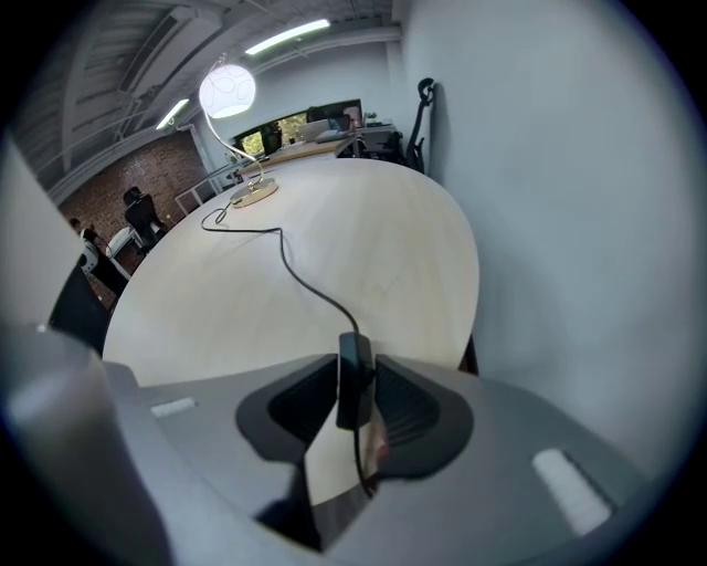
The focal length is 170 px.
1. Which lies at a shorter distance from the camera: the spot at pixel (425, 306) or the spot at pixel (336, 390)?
The spot at pixel (336, 390).
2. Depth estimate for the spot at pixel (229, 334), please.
Approx. 0.145 m.
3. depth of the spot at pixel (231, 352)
Approx. 0.132 m.
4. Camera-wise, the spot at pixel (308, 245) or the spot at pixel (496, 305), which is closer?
The spot at pixel (308, 245).
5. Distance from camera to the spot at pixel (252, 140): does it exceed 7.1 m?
Nope.
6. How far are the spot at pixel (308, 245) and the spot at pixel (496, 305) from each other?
Approx. 0.669 m.
